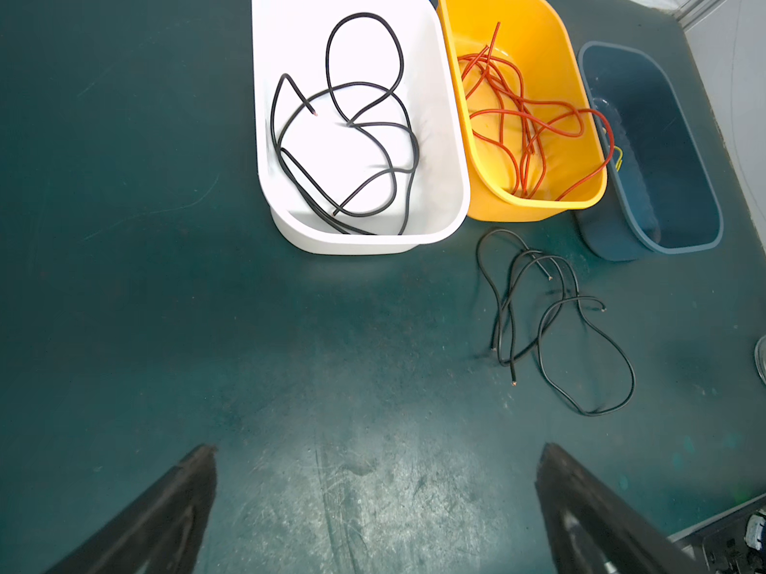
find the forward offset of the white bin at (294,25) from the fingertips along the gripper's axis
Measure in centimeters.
Around 31.7 centimeters.
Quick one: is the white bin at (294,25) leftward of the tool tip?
Yep.
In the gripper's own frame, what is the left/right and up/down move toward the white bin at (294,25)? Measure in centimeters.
Left by 7.1 centimeters and up by 15.3 centimeters.
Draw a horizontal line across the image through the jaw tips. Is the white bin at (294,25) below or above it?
Above.
